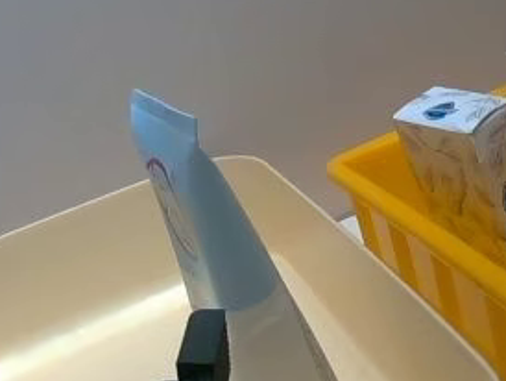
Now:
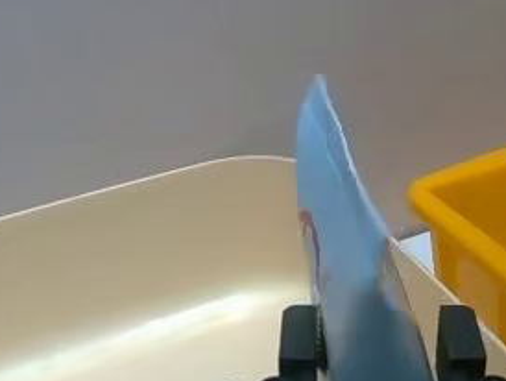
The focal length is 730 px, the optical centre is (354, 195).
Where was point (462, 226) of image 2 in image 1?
[368, 187]
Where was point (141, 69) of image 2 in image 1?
[118, 103]
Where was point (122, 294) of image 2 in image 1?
[126, 278]
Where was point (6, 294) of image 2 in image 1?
[37, 285]
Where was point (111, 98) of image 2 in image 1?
[99, 127]
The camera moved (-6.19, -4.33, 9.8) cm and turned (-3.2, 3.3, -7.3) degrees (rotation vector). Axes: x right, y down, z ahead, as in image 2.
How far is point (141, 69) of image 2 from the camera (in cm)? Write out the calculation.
Match in image 1: (118, 103)
Lens distortion: small
Corrected for the turn = (118, 103) rotated by (3.2, -3.3, 7.3) degrees = (85, 26)
Parallax in x = 85 - 141 = -56 px
Pixels from centre = 85 - 354 = -269 px
Depth = (focal length · move right - pixels from centre · move ahead) / parallax = (730 · (-6.19) - (-269) · 9.8) / (-56) = (-4518.7 - (-2636.2)) / (-56) = -1882.5 / (-56) = 33.6 cm
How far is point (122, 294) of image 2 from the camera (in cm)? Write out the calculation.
Match in image 1: (126, 278)
Lens distortion: small
Corrected for the turn = (126, 278) rotated by (3.2, -3.3, 7.3) degrees = (74, 206)
Parallax in y = 206 - 294 = -88 px
Pixels from centre = 206 - 195 = 11 px
Depth = (focal length · move down - pixels from centre · move ahead) / parallax = (730 · (-4.33) - 11 · 9.8) / (-88) = (-3160.9 - 107.8) / (-88) = -3268.7 / (-88) = 37.1 cm
